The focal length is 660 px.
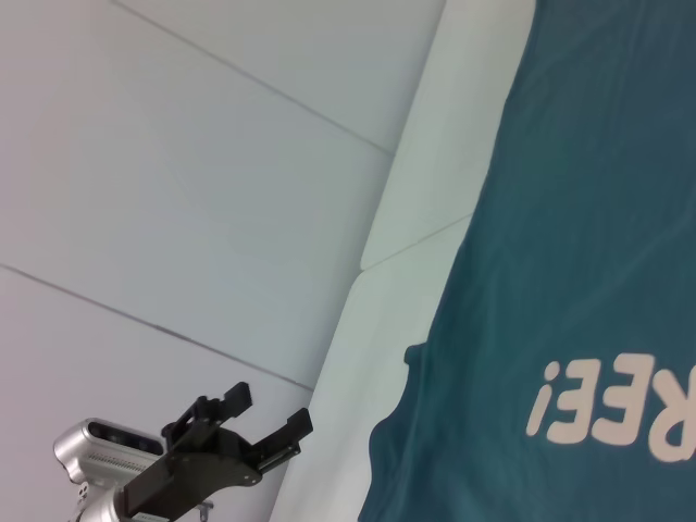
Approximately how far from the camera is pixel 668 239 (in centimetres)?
39.6

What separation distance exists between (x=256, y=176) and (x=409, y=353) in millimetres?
412

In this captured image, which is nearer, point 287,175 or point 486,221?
point 486,221

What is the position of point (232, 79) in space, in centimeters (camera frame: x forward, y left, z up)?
(93.1, 17.3, 25.8)

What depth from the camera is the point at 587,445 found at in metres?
0.388

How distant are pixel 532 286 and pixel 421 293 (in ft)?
0.660

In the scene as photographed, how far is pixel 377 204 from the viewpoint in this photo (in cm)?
99.5

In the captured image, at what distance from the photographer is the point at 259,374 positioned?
887 millimetres

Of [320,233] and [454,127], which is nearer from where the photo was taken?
[454,127]

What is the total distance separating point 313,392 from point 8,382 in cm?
36.7

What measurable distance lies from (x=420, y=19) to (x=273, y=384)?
627 millimetres

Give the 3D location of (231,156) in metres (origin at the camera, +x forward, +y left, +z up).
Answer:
(0.917, 0.172, 0.149)

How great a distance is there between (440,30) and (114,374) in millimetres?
718

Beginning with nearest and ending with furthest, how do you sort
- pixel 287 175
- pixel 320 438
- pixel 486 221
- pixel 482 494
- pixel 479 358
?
pixel 482 494, pixel 479 358, pixel 486 221, pixel 320 438, pixel 287 175

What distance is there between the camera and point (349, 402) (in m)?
0.751

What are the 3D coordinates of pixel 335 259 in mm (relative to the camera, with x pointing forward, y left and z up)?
(954, 29, 6)

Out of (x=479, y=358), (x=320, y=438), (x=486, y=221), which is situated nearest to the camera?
(x=479, y=358)

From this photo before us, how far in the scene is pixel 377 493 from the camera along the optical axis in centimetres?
58.4

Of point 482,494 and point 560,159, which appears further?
point 560,159

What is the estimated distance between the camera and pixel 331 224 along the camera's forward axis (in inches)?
37.77

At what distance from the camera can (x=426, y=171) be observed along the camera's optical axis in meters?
0.841

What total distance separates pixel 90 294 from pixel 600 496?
0.656 meters

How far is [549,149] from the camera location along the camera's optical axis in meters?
0.573
